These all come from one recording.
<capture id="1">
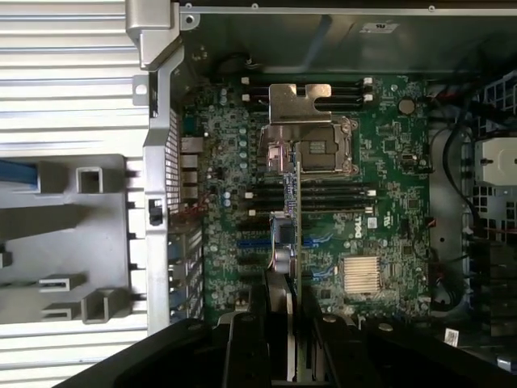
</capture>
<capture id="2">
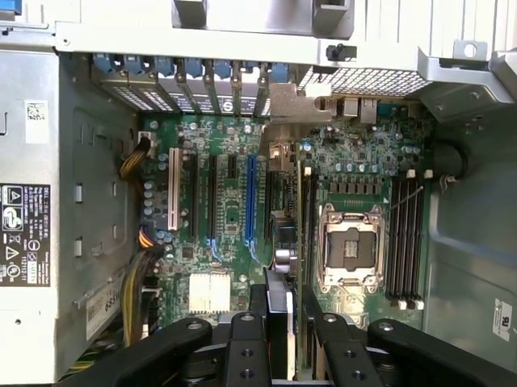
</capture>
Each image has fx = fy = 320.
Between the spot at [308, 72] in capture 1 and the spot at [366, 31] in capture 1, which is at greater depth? the spot at [308, 72] in capture 1
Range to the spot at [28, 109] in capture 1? 0.398 meters
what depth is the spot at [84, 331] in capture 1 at 0.404 meters
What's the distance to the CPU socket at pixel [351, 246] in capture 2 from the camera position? 0.358 meters
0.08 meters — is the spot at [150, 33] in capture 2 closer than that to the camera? nope
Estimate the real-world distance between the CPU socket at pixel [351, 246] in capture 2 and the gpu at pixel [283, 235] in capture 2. 0.220 meters
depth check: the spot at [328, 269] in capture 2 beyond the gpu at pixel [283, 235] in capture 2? yep
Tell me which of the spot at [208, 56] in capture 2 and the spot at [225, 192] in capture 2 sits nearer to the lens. the spot at [208, 56] in capture 2
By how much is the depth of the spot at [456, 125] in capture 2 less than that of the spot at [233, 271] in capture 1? 0.072 meters
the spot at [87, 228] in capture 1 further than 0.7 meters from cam nope
